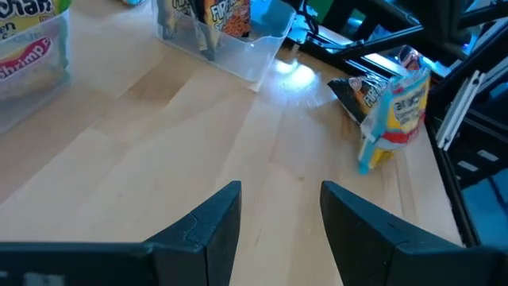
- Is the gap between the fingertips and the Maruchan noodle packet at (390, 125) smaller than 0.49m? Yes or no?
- Yes
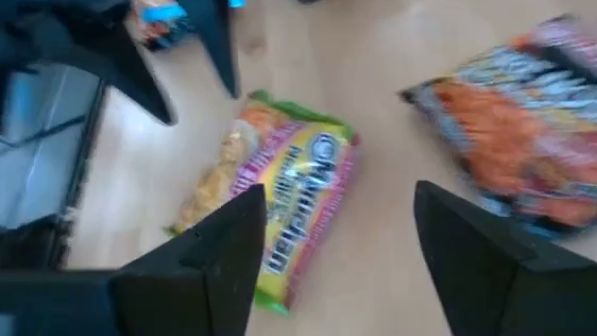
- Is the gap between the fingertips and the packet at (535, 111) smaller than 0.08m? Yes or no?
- No
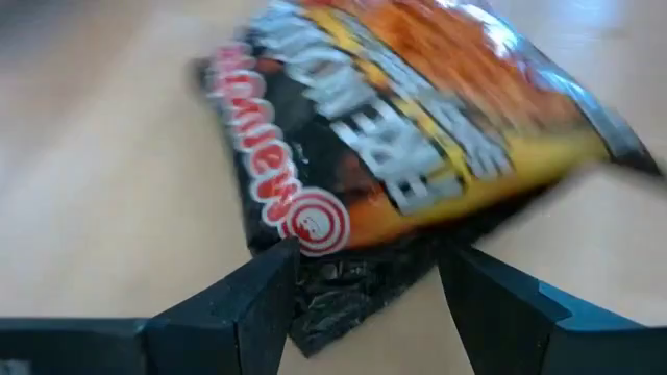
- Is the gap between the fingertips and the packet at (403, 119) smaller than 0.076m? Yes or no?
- Yes
